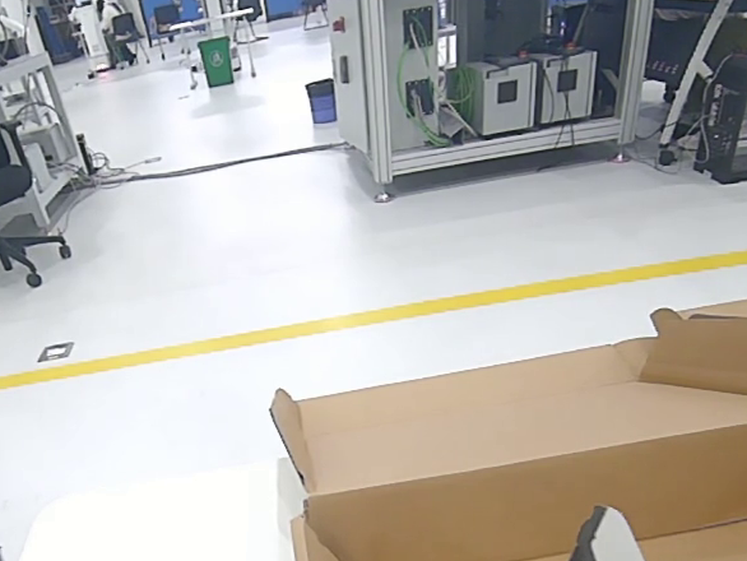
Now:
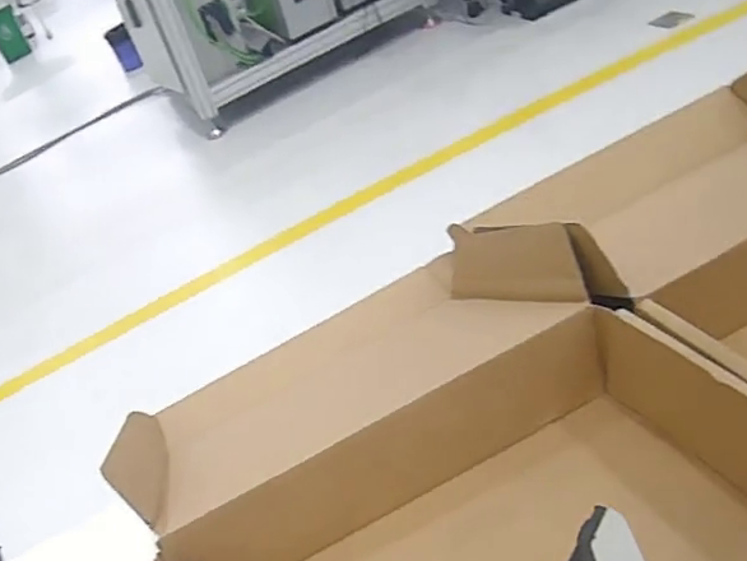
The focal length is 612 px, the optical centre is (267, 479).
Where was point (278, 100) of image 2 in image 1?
[451, 185]
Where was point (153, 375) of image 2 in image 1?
[257, 393]
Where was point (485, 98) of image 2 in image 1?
[656, 240]
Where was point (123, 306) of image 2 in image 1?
[247, 323]
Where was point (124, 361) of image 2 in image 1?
[233, 372]
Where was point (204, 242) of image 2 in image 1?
[343, 290]
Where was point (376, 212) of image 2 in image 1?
[520, 311]
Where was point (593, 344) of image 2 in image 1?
out of view
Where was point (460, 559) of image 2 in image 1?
out of view
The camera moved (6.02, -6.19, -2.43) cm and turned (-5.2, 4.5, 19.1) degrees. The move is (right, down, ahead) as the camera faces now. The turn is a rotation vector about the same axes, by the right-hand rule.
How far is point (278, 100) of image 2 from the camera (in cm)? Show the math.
Same point in image 1: (451, 185)
Lens distortion: too large to triangulate
Depth by eye ≈ 279.1 cm
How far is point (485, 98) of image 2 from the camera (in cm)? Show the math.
Same point in image 1: (656, 240)
Lens distortion: too large to triangulate
Depth by eye ≈ 217.3 cm
